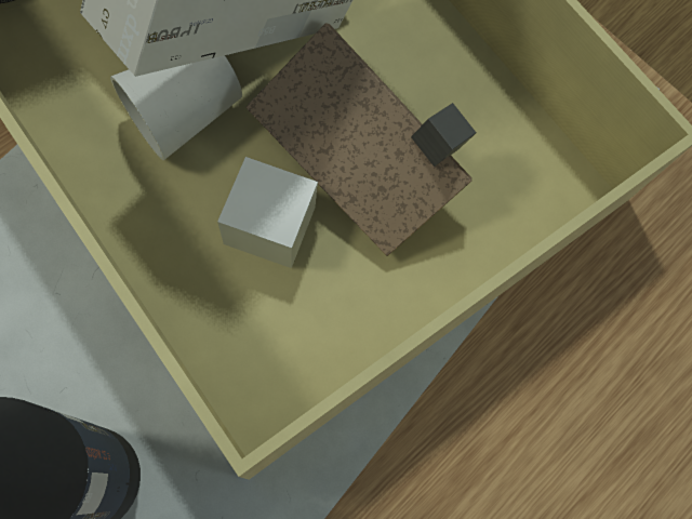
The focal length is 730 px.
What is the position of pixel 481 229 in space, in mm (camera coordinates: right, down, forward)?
(115, -25, 622)

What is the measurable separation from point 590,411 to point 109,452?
0.366m

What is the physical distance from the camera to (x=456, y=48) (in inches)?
26.57

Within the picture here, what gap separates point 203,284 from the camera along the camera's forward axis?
23.22 inches

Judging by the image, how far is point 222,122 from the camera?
63.4cm

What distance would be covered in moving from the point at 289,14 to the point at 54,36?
247 millimetres

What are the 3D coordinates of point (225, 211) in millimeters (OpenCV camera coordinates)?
(-91, -36, 554)

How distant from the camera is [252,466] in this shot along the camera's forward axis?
1.439 ft

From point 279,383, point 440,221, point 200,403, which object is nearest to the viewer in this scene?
point 200,403

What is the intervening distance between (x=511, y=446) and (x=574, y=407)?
6.1 centimetres

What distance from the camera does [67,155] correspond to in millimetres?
615

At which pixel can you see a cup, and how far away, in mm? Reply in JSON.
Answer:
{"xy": [177, 101], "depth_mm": 565}

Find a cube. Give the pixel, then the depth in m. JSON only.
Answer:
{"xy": [443, 134], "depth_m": 0.539}

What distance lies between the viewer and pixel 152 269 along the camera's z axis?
0.590 metres

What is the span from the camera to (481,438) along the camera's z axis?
573 millimetres

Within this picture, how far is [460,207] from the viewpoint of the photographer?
0.627 meters

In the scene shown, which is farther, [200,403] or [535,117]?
[535,117]

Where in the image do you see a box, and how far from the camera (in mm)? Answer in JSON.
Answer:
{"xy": [356, 140], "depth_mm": 571}

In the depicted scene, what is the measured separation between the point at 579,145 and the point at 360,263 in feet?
0.736

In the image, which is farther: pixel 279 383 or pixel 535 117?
pixel 535 117

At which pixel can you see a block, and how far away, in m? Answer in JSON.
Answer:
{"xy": [267, 212], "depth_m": 0.556}
